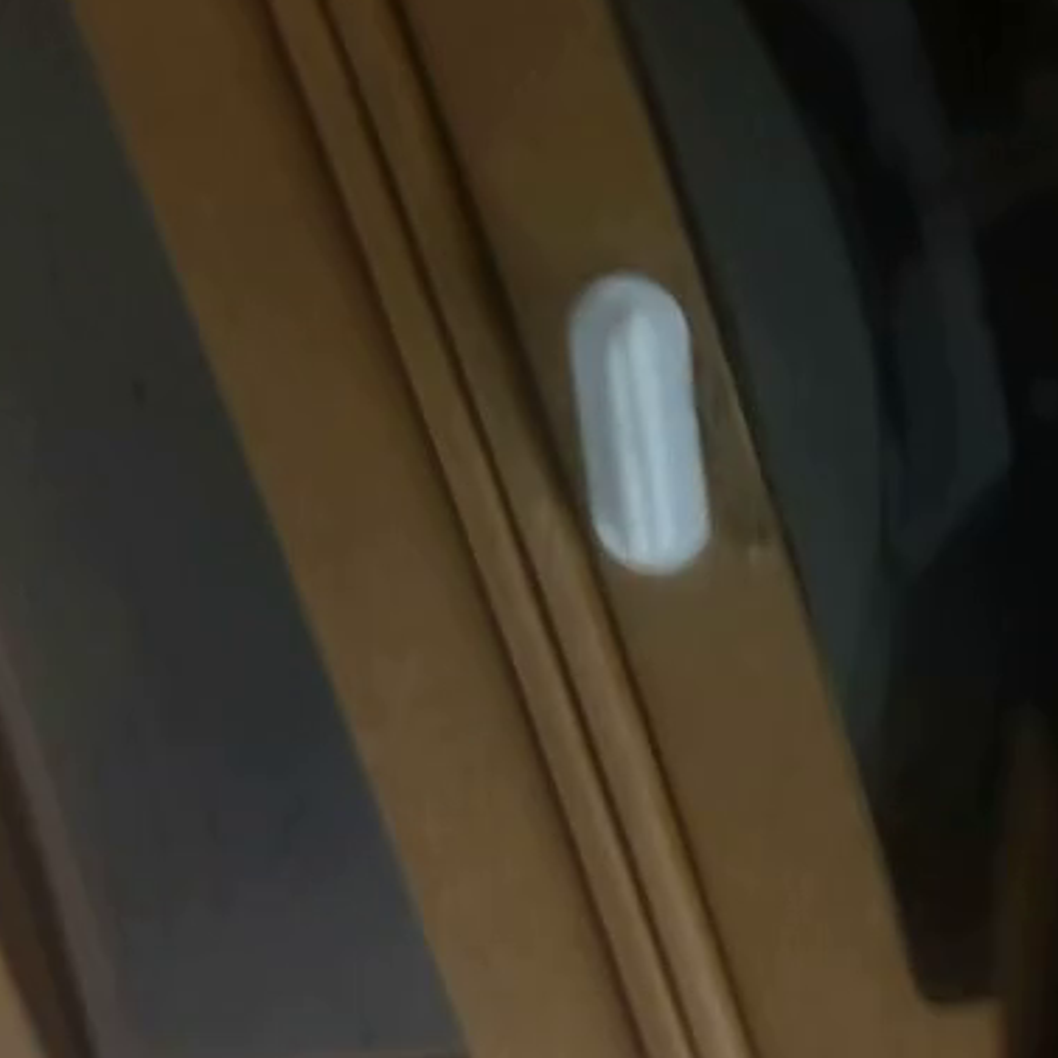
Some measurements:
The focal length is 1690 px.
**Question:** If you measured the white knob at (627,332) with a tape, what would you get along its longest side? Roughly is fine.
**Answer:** 4cm.

